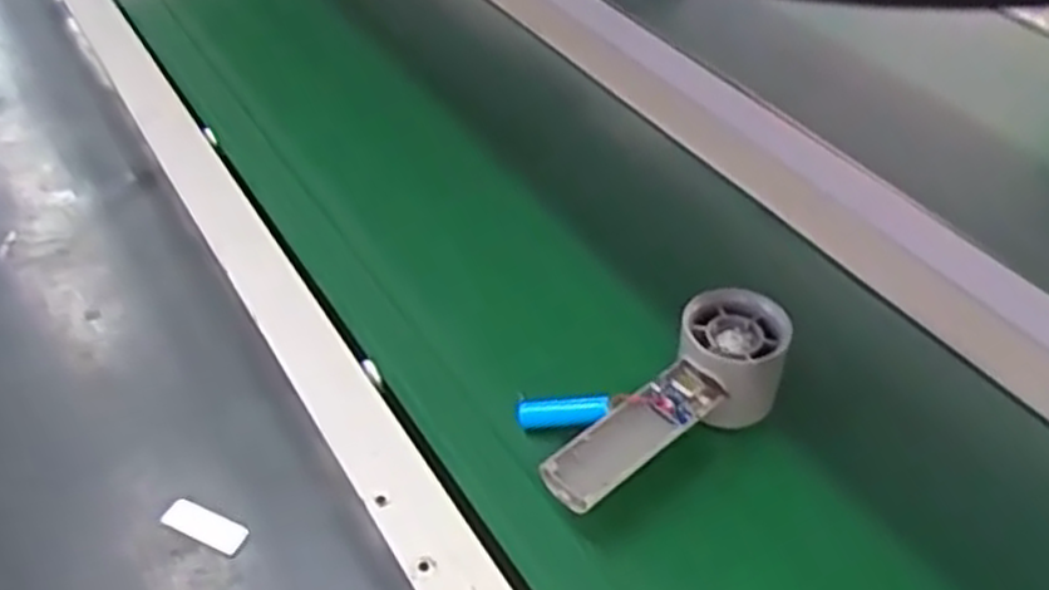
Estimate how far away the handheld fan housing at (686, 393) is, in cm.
52.8
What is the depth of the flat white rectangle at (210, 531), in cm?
49.6
